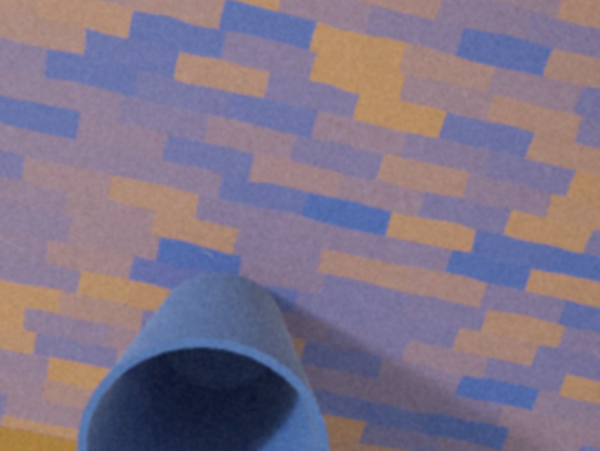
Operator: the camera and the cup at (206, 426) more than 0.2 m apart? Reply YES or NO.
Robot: YES
